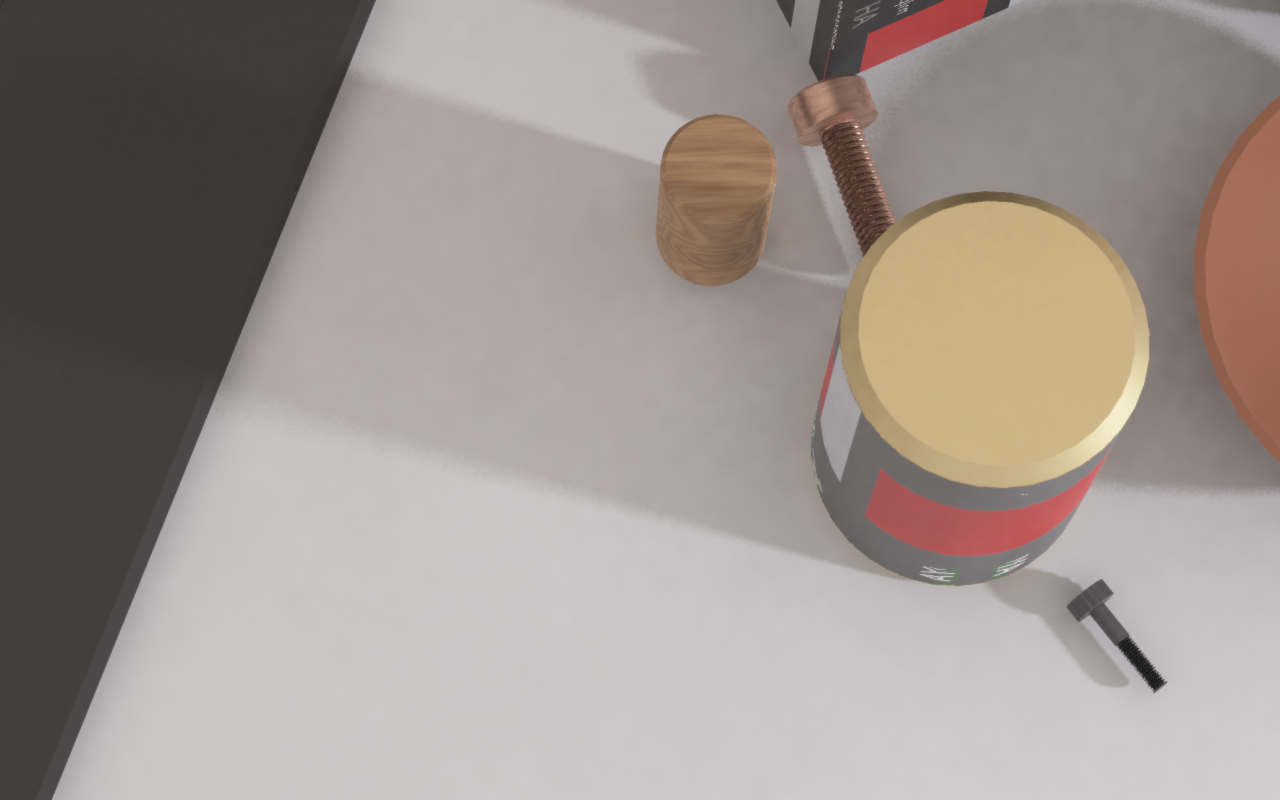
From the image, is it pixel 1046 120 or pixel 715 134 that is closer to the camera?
pixel 715 134

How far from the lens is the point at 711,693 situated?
2.967ft

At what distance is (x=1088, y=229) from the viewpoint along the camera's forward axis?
0.829 meters

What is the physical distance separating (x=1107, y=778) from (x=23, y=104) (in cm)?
34.2

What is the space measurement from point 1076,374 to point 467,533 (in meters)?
0.184

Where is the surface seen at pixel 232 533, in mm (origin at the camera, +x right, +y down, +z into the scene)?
(-108, 35, 914)

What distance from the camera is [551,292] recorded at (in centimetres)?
93.4

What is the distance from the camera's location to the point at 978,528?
0.850 metres

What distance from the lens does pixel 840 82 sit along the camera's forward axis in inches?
36.58

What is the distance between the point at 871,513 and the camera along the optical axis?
34.39 inches

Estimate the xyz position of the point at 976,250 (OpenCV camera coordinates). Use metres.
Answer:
(0.080, -0.036, 0.824)

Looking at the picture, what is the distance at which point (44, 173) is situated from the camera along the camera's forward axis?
92.8 centimetres

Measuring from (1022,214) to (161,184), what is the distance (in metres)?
0.243

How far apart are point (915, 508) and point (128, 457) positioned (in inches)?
8.32

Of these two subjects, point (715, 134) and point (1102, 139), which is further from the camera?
point (1102, 139)

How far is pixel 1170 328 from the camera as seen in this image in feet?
3.068
